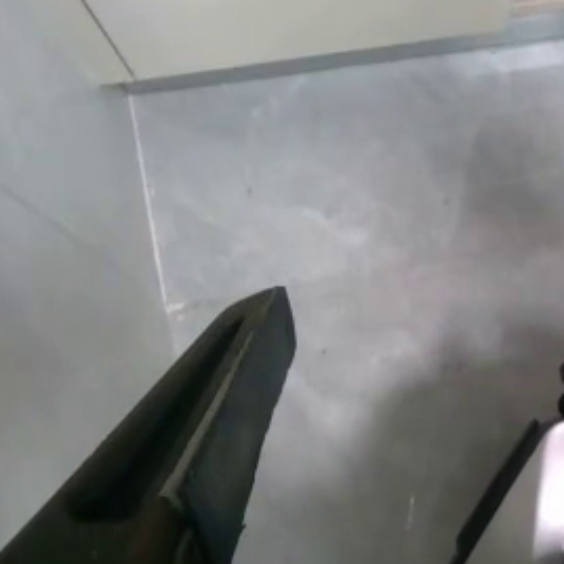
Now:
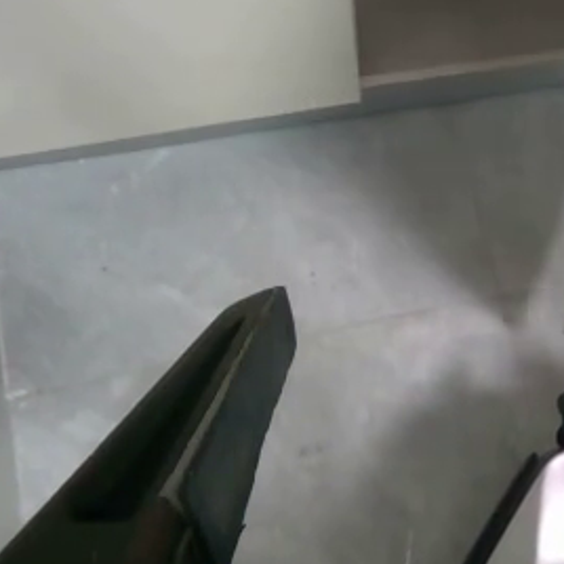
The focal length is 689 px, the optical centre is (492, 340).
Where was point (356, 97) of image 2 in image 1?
[501, 26]
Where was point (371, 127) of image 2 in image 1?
[501, 58]
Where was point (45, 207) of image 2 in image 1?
[190, 129]
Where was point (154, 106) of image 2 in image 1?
[322, 25]
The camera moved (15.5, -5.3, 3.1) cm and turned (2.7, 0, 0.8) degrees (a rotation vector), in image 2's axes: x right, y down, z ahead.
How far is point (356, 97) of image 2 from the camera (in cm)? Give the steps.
Match in image 1: (501, 26)
Lens distortion: small
With the camera's turn undone = (501, 26) rotated by (-2.7, 0, -0.8) degrees = (497, 64)
Parallax in x = 497 - 356 = 141 px
Pixels from centre = 497 - 492 = 5 px
Depth = (focal length · move right - pixels from centre · move ahead) / parallax = (689 · 15.5 - 5 · 3.1) / 141 = (10679.5 - 15.5) / 141 = 10664 / 141 = 75.6 cm
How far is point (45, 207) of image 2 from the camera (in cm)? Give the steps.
Match in image 1: (190, 129)
Lens distortion: small
With the camera's turn undone = (190, 129) rotated by (-2.7, 0, -0.8) degrees = (191, 168)
Parallax in x = 191 - 45 = 146 px
Pixels from centre = 191 - 492 = -301 px
Depth = (focal length · move right - pixels from centre · move ahead) / parallax = (689 · 15.5 - (-301) · 3.1) / 146 = (10679.5 - (-933.1)) / 146 = 11612.6 / 146 = 79.5 cm
